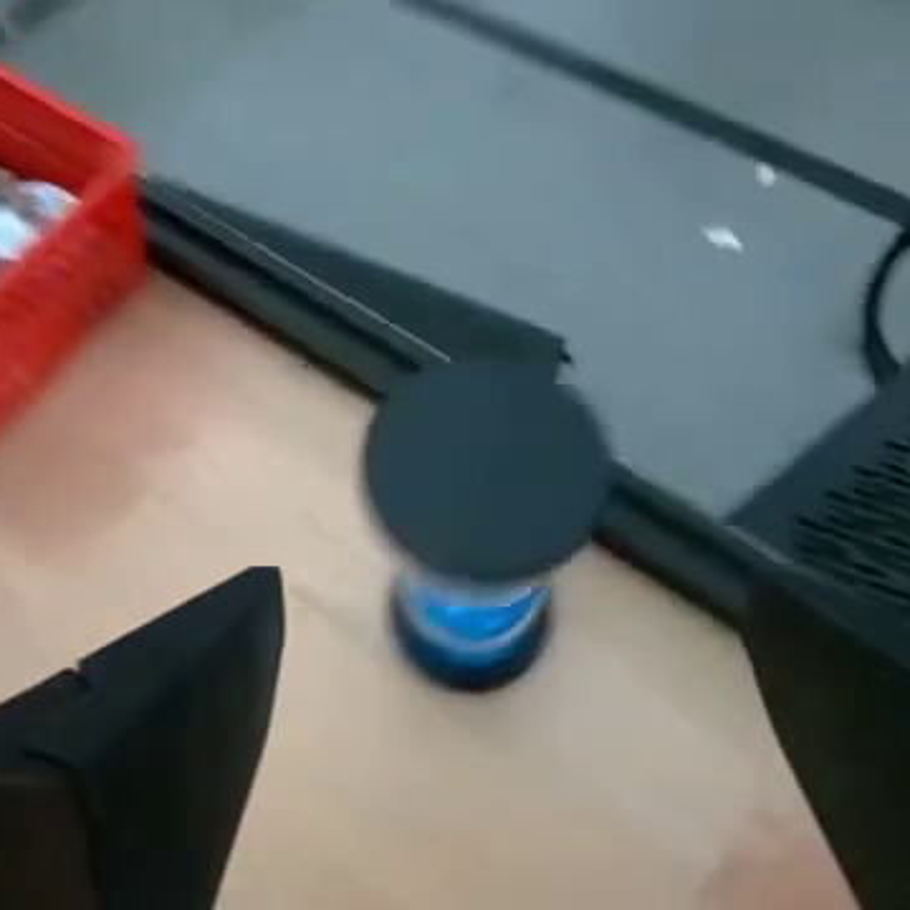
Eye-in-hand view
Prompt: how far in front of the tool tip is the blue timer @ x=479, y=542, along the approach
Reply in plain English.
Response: The fingertips would draw level with the blue timer @ x=479, y=542 after a forward move of 1.3 inches.

